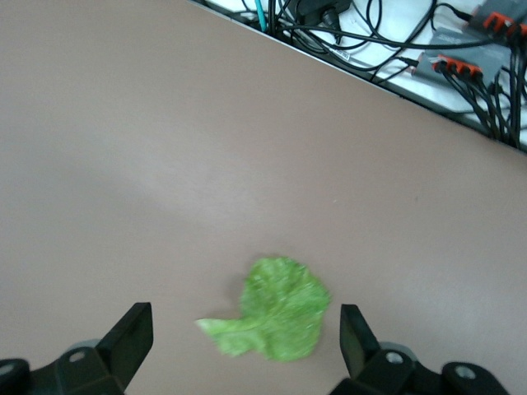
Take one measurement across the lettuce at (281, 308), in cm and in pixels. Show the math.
True size ≈ 14.5 cm
Endpoints: (235, 355), (314, 276)
Size in pixels = √((314 - 235)² + (355 - 276)²) = 112 px
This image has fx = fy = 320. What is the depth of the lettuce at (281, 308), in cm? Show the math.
Distance from the camera = focal length · true size / size in pixels = 320 · 14.5 / 112 = 41.4 cm
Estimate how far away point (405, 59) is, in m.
0.44
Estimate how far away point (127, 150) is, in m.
0.45
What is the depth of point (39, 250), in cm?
44.3
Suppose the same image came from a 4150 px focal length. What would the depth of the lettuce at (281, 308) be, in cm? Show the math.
Distance from the camera = focal length · true size / size in pixels = 4150 · 14.5 / 112 = 537.3 cm
